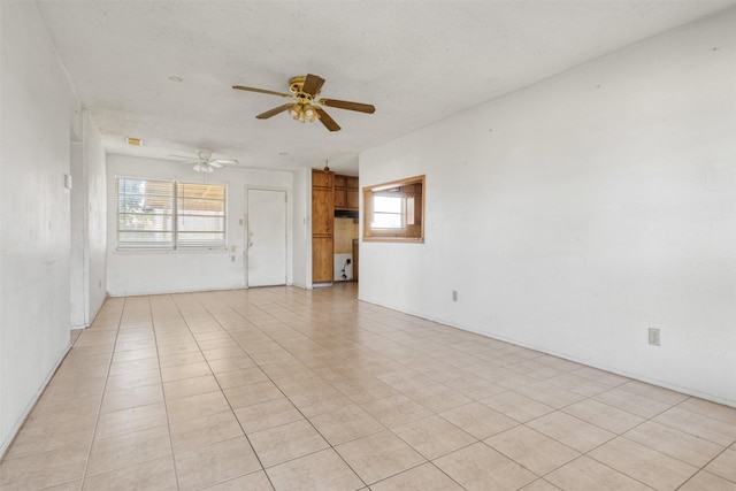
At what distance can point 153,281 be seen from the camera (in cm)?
697

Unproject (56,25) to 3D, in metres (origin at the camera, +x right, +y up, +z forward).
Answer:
(-2.26, 1.59, 2.64)

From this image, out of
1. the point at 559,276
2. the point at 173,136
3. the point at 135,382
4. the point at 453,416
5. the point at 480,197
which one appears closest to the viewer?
the point at 453,416

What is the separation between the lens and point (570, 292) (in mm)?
3311

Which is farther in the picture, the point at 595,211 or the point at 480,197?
the point at 480,197

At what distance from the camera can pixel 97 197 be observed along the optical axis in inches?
205

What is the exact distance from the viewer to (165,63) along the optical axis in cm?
321

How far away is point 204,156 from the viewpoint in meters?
6.23

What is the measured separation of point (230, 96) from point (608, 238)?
3.92m

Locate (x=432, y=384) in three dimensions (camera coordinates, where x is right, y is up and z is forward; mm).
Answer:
(496, -1062, 2771)

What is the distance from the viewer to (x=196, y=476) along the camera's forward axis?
1690mm

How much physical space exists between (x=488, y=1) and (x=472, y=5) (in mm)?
101

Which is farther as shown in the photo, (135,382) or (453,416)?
(135,382)

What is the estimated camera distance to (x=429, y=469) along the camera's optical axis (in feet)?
5.76

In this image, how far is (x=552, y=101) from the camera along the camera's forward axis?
3.47 meters

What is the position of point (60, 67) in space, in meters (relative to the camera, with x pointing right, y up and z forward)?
(-2.67, 1.55, 3.16)

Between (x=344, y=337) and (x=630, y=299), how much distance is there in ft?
8.84

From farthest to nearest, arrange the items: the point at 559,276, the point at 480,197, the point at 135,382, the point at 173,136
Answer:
1. the point at 173,136
2. the point at 480,197
3. the point at 559,276
4. the point at 135,382

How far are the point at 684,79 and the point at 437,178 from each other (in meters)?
2.59

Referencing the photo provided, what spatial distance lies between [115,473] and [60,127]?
2860 millimetres

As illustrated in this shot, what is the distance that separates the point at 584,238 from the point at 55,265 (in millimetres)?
4445

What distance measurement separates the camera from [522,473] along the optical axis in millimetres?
1732

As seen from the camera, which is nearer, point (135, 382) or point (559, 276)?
point (135, 382)
